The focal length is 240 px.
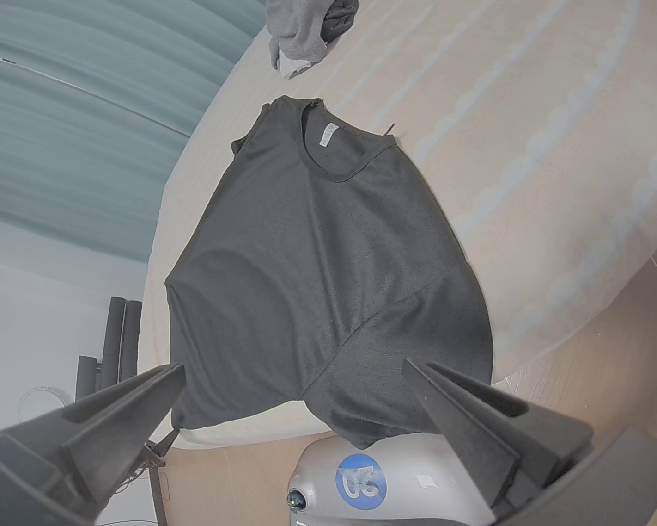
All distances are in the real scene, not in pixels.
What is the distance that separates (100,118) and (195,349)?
1831 mm

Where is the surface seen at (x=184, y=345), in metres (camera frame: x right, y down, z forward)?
(-0.295, 0.179, 0.430)

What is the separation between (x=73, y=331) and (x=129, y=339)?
22.25 inches

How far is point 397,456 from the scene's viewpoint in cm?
29.5

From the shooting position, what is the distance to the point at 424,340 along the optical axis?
0.160 meters

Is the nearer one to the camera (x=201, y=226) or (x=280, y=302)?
(x=280, y=302)

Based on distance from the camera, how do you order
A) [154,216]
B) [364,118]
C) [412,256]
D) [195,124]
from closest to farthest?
[412,256] < [364,118] < [195,124] < [154,216]

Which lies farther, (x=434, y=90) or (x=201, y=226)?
(x=201, y=226)

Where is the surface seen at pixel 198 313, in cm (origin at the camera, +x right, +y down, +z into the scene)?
(-25.1, 10.3, 42.0)

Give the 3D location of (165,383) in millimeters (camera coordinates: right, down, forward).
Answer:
(-58, 46, 70)

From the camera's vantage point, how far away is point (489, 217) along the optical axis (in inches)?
5.96

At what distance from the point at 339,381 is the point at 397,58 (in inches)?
14.05

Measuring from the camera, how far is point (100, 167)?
1.244 metres

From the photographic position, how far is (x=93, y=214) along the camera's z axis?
1501 millimetres

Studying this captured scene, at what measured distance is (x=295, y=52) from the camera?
0.325 metres

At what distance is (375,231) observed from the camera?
0.683 feet

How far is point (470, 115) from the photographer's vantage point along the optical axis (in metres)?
0.168

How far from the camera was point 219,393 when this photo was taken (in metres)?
0.310

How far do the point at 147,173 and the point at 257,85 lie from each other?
156.2 centimetres

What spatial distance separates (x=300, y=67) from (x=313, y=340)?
0.461 m

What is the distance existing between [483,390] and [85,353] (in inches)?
105.11

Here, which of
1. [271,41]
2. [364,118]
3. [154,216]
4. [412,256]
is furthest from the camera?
[154,216]

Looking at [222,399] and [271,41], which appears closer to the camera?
[222,399]
